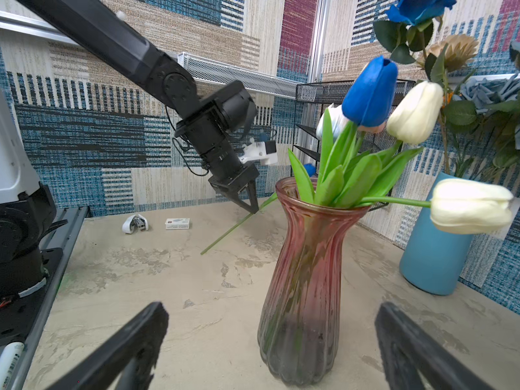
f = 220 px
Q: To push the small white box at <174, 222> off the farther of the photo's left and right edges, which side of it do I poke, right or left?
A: left
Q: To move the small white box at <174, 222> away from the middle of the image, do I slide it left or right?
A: left
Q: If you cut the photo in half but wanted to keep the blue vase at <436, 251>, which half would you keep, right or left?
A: right
